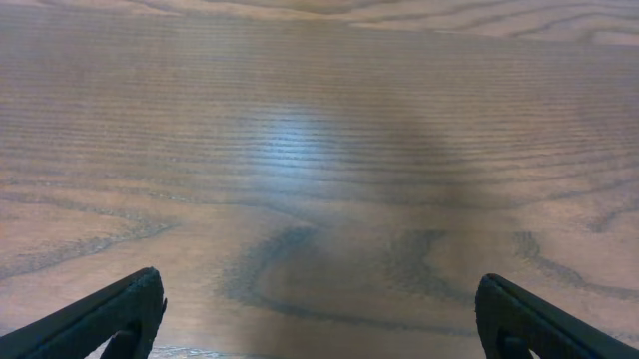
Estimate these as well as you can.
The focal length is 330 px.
[request] How far away does the point at (88, 46) sit from the point where this was shot?
A: 41.7 centimeters
B: 24.2 centimeters
C: 14.1 centimeters
D: 8.2 centimeters
[reply] B
[request] distance from camera to the point at (601, 114)?
A: 25.2 centimeters
B: 45.3 centimeters
C: 14.0 centimeters
D: 81.6 centimeters
[reply] A
[request] Need depth of the point at (569, 306) from the camera.
A: 39.8 centimeters
B: 18.1 centimeters
[reply] B
